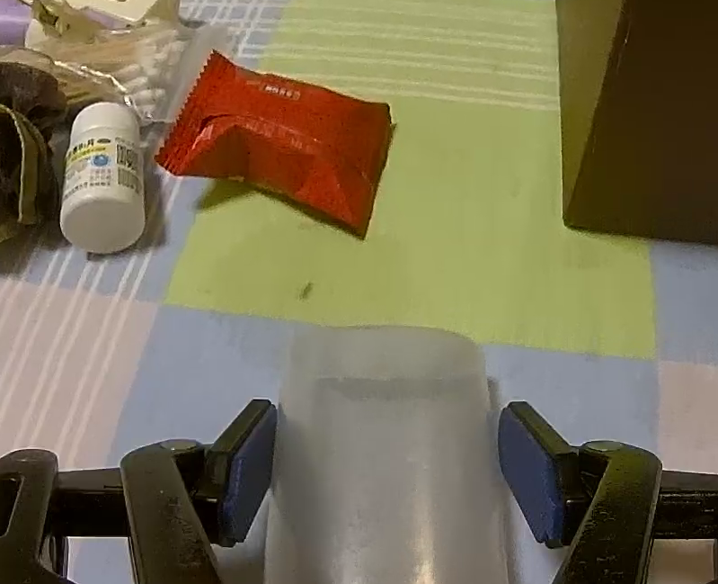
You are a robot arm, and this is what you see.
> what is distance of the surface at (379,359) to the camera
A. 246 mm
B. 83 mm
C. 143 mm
C
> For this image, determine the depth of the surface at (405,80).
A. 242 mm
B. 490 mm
A
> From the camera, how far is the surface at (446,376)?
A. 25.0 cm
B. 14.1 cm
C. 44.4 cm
B
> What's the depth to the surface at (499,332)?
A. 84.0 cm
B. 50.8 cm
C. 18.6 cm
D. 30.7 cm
C
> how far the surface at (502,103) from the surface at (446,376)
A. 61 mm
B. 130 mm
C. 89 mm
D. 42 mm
B
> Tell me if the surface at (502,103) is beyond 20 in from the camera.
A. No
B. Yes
A
